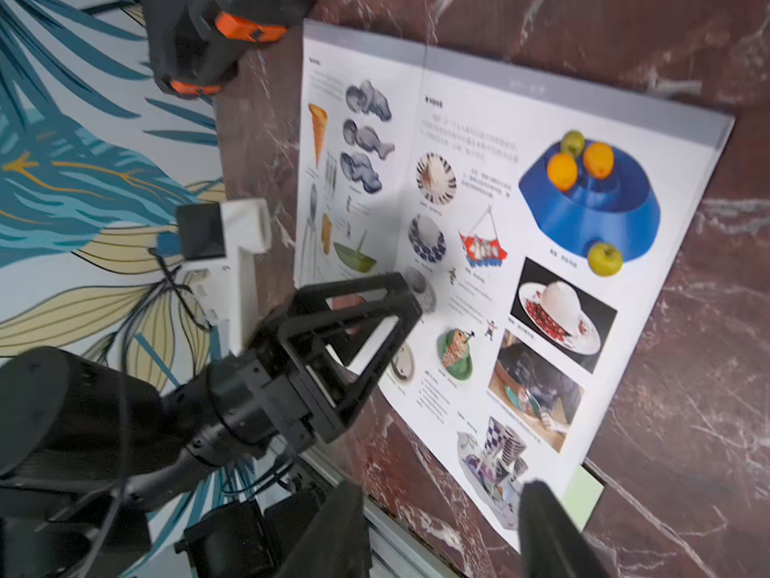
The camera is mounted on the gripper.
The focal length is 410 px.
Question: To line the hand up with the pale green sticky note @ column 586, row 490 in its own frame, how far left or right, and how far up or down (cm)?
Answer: right: 7.9 centimetres / down: 11.7 centimetres

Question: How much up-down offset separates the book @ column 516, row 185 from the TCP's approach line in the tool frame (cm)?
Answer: up: 2.1 centimetres

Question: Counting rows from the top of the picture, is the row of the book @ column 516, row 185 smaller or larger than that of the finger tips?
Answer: smaller

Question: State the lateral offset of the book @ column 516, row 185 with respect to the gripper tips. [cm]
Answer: right: 4.2 centimetres

